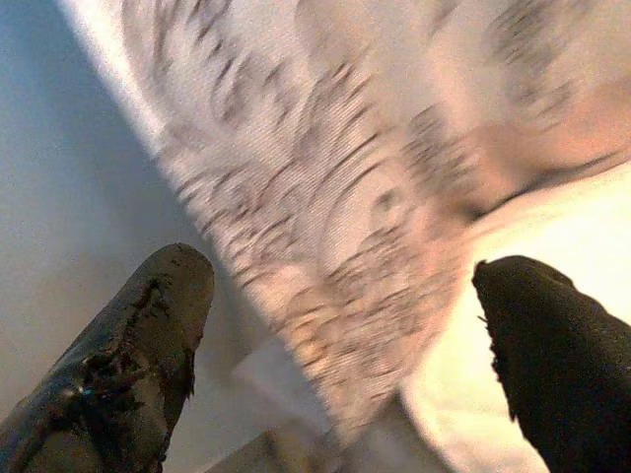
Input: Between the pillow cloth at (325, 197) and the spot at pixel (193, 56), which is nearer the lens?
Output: spot at pixel (193, 56)
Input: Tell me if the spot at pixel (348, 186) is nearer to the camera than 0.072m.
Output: Nope.
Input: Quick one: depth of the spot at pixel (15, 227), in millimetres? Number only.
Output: 306
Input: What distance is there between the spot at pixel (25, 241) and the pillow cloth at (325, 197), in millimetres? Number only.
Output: 280
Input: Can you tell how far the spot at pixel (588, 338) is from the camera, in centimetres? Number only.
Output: 6.5
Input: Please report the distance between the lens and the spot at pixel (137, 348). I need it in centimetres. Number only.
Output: 6.6
